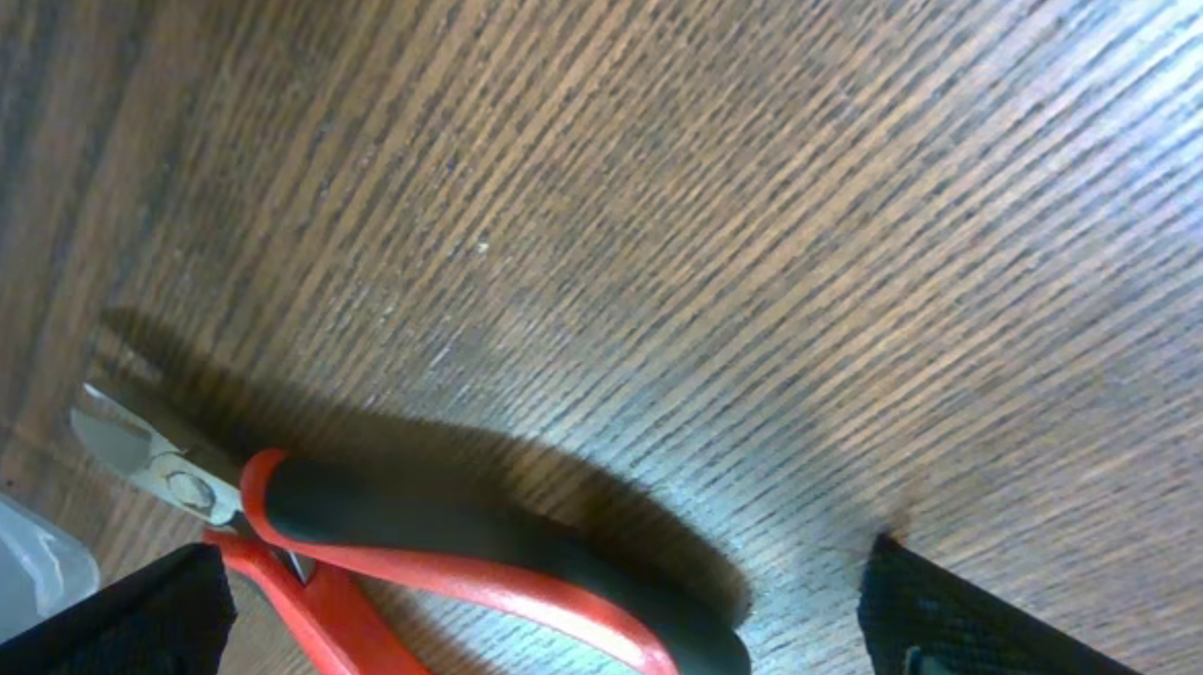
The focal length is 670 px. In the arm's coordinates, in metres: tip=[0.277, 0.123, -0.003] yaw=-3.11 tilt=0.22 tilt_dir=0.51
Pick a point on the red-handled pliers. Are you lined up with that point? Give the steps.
Red-handled pliers: pixel (444, 569)
Where the gripper would land: (538, 578)
Gap right in the image ≈ -0.013 m
Gap up in the image ≈ 0.003 m
Image right, in the arm's axes = (cos(yaw), sin(yaw)) = (cos(-3.11), sin(-3.11)) = (-1.000, -0.032)
Image up, in the arm's axes = (-sin(yaw), cos(yaw)) = (0.032, -1.000)
Move = gap right * image right + gap up * image up = -0.013 * (-1.000, -0.032) + 0.003 * (0.032, -1.000) = (0.013, -0.003) m
New position = tip + move = (0.277, 0.123) + (0.013, -0.003) = (0.290, 0.120) m
Length of the move = sqrt(0.013^2 + (-0.003)^2) = 0.013 m
Lined up (within 0.02 m)? 0.013 < 0.02, so yes
